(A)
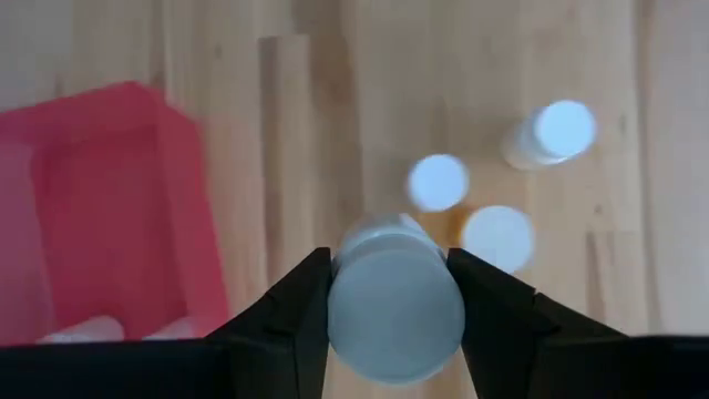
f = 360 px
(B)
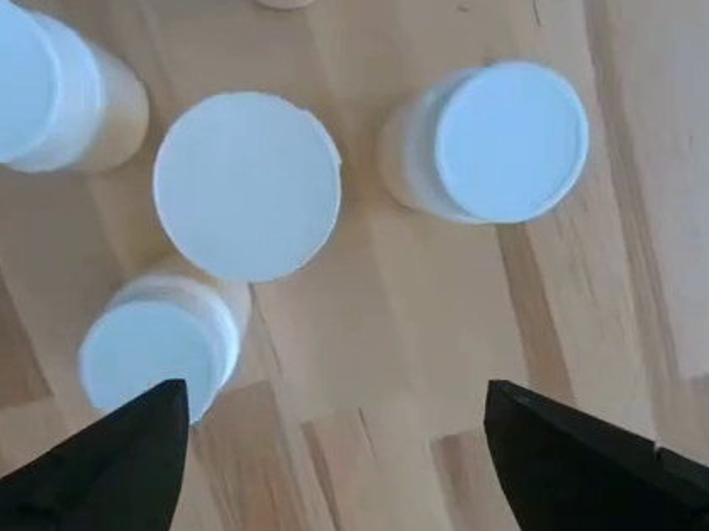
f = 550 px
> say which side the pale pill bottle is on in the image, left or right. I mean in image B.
Left.
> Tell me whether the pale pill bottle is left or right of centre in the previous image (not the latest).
Right.
